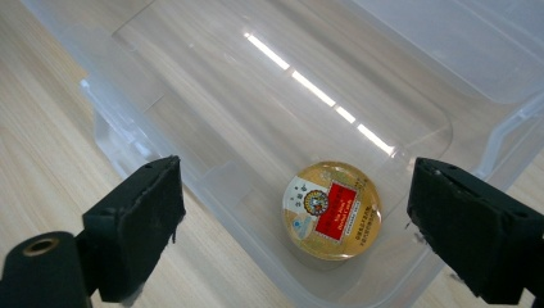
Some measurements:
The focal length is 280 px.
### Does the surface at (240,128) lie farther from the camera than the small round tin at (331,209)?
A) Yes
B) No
A

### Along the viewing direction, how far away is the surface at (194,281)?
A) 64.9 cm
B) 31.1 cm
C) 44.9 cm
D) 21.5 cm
D

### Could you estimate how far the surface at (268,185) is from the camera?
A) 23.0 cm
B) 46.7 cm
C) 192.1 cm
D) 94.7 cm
A

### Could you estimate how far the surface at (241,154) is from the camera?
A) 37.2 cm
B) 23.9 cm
B

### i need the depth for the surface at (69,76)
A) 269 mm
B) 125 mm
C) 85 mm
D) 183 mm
A

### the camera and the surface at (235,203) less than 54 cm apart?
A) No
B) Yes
B

